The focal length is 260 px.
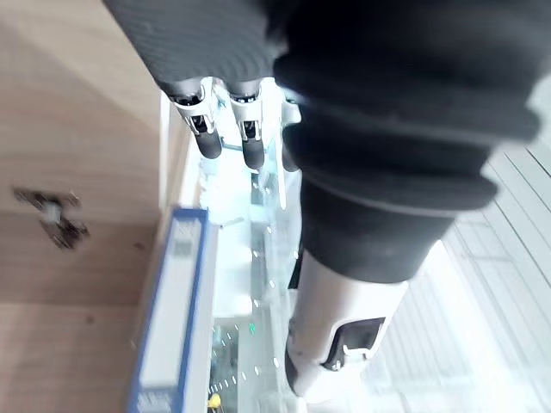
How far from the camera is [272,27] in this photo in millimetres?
57

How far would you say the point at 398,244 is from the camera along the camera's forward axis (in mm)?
79

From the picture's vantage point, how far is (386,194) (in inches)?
2.51

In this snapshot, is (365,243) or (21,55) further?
(21,55)

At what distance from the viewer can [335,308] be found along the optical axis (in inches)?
4.31

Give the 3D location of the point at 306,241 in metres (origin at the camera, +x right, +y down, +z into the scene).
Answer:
(0.008, 0.010, 0.095)

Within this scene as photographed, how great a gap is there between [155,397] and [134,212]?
22.9 cm

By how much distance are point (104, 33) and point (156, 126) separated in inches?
3.06

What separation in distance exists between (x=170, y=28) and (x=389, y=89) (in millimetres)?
55

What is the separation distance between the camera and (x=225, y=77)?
0.082m

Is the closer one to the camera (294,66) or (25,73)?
(294,66)

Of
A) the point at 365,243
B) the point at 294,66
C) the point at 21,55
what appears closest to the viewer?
the point at 294,66

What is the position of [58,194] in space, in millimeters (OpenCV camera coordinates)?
(-253, -22, 293)

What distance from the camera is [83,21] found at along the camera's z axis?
189 mm

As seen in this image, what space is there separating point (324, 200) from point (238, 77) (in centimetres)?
4.5

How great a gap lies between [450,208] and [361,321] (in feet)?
0.237

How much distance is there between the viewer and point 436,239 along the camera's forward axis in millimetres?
80

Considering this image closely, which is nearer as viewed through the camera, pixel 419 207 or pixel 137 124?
pixel 419 207

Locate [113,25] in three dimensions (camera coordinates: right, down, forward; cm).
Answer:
(-12.7, -14.1, 19.5)

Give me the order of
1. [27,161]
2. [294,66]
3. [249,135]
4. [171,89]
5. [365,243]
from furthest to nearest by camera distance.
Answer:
[27,161], [249,135], [171,89], [365,243], [294,66]

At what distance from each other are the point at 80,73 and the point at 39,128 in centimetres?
7.3

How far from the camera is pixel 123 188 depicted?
0.301 meters

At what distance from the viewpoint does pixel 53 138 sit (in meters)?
0.247
